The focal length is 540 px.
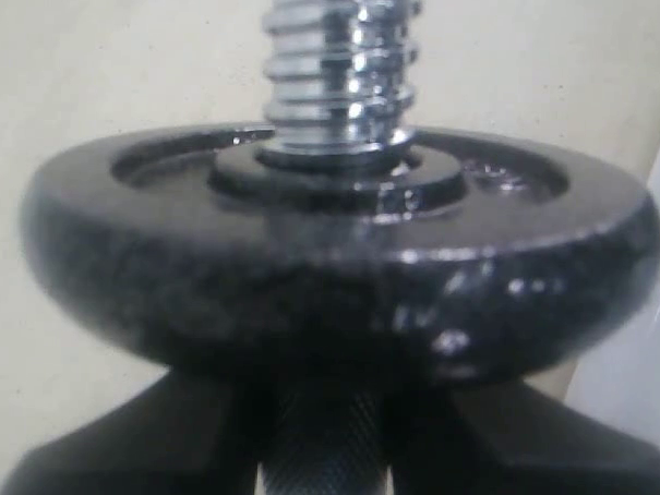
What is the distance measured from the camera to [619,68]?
195 millimetres

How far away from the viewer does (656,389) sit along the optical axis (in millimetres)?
185

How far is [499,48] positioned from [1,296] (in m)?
0.282

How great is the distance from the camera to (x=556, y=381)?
0.197 m

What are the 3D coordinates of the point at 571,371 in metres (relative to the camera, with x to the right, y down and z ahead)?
(0.085, 0.043, 0.195)

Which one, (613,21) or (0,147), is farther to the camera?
(0,147)

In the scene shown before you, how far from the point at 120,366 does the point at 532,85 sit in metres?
0.219

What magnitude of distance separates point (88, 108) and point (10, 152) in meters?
0.061

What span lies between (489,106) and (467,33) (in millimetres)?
31

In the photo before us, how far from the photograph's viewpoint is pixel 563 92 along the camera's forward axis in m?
0.199

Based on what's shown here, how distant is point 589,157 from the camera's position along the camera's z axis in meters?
0.194

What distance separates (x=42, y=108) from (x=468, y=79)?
236mm

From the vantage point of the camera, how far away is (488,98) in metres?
0.206

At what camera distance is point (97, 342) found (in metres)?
0.265

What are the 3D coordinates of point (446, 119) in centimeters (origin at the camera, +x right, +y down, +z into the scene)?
(4.6, -5.1, 21.1)

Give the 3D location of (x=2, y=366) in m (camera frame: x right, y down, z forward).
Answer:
(-0.171, 0.062, 0.284)

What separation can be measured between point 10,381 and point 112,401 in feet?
0.221

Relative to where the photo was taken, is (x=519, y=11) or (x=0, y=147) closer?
(x=519, y=11)

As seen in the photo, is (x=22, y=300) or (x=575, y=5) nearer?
(x=575, y=5)

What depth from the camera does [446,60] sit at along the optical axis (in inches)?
8.33

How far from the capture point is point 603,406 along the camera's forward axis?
190mm
